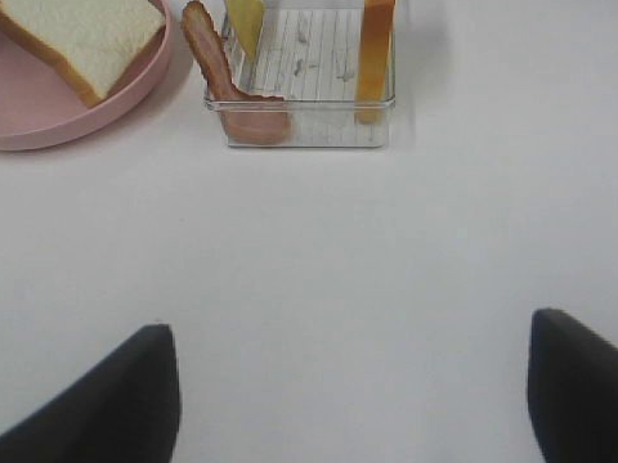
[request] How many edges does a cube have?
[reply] Twelve
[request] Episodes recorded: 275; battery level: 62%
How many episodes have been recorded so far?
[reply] 275 episodes have been recorded so far.
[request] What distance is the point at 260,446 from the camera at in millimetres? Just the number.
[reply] 345
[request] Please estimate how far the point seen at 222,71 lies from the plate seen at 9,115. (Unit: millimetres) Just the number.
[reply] 180
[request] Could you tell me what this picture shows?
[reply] A white table with a slice of bread on a pink plate and a clear container holding a few food-like items, with two dark gripper fingers at the lower corners.
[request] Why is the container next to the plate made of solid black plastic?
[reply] It isn't black; it's clear.
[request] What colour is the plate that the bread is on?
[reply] Pink
